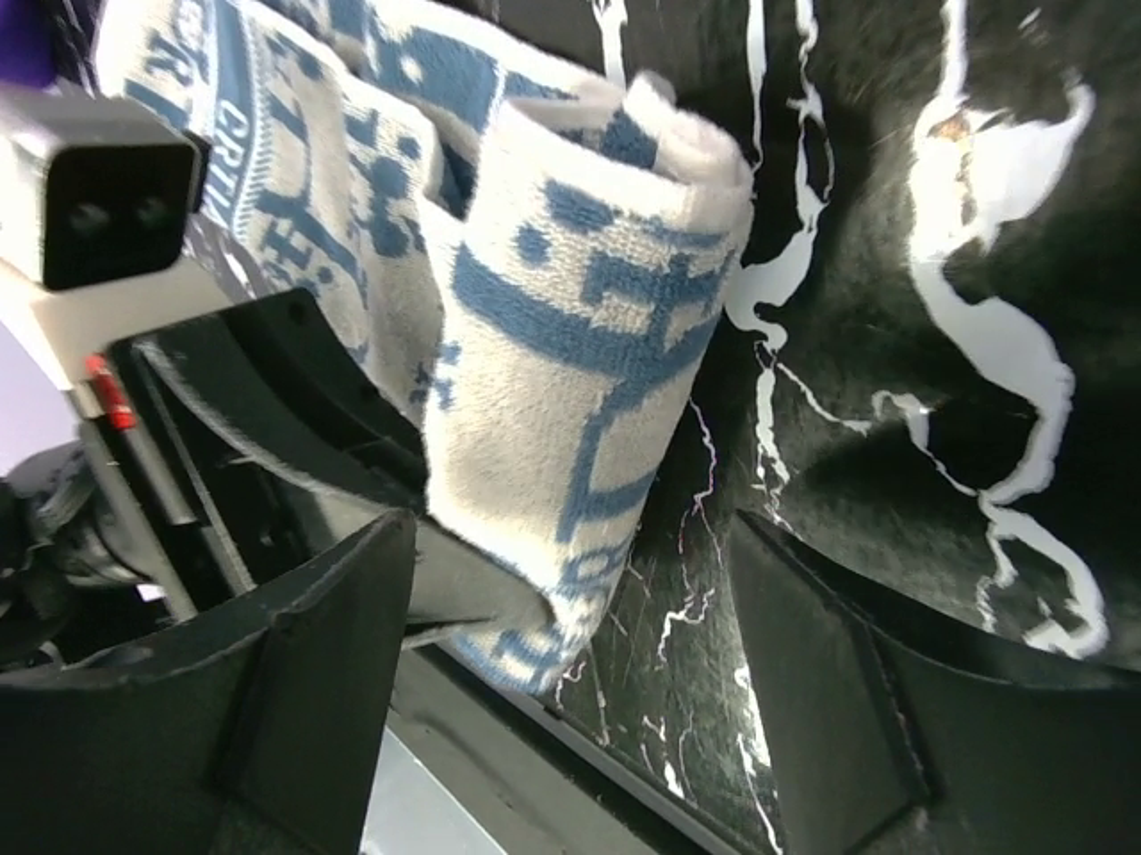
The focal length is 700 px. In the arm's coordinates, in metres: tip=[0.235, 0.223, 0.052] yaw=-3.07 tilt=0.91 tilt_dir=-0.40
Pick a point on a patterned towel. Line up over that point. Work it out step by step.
Patterned towel: pixel (512, 230)
Going straight down, the gripper lands at: (616, 501)
Error right in the picture: about -0.007 m
Error up in the picture: about 0.062 m
Picture right, in the arm's axes = (cos(yaw), sin(yaw)) = (cos(-3.07), sin(-3.07)) = (-0.997, -0.072)
Picture up, in the arm's axes = (-sin(yaw), cos(yaw)) = (0.072, -0.997)
Move = error right * picture right + error up * picture up = -0.007 * (-0.997, -0.072) + 0.062 * (0.072, -0.997) = (0.011, -0.061) m
Target = tip + move = (0.235, 0.223) + (0.011, -0.061) = (0.246, 0.162) m
Distance to move = sqrt(0.011^2 + (-0.061)^2) = 0.062 m
Lined up to begin with (within 0.02 m)? 0.062 >= 0.02, so no
